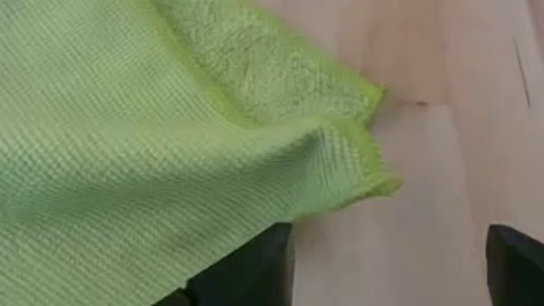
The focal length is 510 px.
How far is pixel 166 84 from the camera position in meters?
0.179

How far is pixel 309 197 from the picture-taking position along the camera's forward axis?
0.151 metres

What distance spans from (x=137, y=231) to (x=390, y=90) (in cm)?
10.1

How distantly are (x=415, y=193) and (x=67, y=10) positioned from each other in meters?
0.138

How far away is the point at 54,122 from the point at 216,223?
5.6 centimetres

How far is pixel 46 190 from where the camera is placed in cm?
15.2

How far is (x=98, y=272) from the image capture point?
0.508 feet

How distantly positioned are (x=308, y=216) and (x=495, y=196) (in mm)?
70

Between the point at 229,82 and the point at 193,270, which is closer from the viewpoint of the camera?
the point at 193,270

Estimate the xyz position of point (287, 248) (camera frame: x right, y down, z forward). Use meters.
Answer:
(0.003, 0.018, 0.096)

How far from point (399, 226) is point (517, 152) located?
2.31 inches

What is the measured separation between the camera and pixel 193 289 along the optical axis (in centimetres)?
7.7

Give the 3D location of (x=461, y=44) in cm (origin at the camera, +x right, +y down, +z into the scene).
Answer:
(7.8, -4.5, 20.2)

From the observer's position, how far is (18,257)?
0.155 m

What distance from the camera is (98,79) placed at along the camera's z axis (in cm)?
18.0

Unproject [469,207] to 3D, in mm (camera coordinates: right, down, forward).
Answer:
(70, 19, 173)

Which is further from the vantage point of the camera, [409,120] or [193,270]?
[409,120]

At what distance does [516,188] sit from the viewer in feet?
0.582

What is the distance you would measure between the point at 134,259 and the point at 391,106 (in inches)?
4.03

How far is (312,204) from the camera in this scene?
5.95 inches
